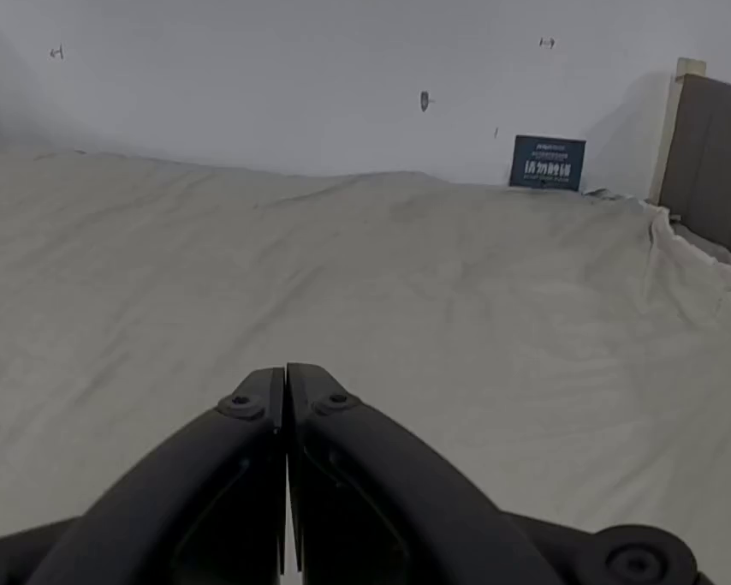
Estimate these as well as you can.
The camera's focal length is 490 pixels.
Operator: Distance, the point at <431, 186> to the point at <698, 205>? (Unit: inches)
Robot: The actual distance between the point at <431, 186> and the point at <698, 205> is close to 22.0 inches.
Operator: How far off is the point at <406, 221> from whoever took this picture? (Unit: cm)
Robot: From where the picture was taken, the point at <406, 221> is about 85.2 centimeters away.
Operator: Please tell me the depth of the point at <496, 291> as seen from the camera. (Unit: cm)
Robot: The z-distance from the camera to the point at <496, 291> is 66.5 centimeters.
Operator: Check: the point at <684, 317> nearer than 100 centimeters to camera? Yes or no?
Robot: Yes.
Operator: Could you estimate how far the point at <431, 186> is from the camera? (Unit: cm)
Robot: The point at <431, 186> has a depth from the camera of 101.1 centimeters.
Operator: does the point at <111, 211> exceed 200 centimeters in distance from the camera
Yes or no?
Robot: No.
